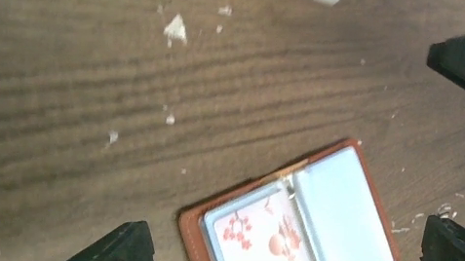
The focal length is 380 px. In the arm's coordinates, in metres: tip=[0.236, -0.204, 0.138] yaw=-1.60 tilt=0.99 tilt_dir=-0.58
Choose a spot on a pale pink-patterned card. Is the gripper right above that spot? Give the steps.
Pale pink-patterned card: pixel (260, 242)
Going straight down, the gripper lands at: (129, 247)
Offset right in the picture ≈ 0.072 m
Offset up in the picture ≈ 0.002 m
Picture right, in the arm's axes = (cos(yaw), sin(yaw)) = (cos(-1.60), sin(-1.60)) = (-0.029, -1.000)
Picture up, in the arm's axes = (-sin(yaw), cos(yaw)) = (1.000, -0.029)
Move = offset right · picture right + offset up · picture up = 0.072 · (-0.029, -1.000) + 0.002 · (1.000, -0.029) = (0.000, -0.072) m
Target = tip + move = (0.236, -0.204) + (0.000, -0.072) = (0.236, -0.276) m
Distance to move = √(0.000² + (-0.072)²) = 0.072 m
Lined up (within 0.02 m)? 0.072 ≥ 0.02, so no
